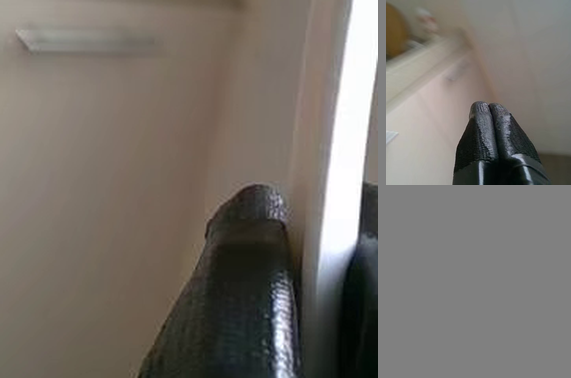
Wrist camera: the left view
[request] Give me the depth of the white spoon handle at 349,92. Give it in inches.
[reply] ~2.7 in
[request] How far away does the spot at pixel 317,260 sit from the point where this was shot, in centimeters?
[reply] ~7.0 cm
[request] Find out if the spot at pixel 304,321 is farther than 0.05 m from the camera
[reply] Yes
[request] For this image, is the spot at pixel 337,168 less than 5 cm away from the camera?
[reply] No
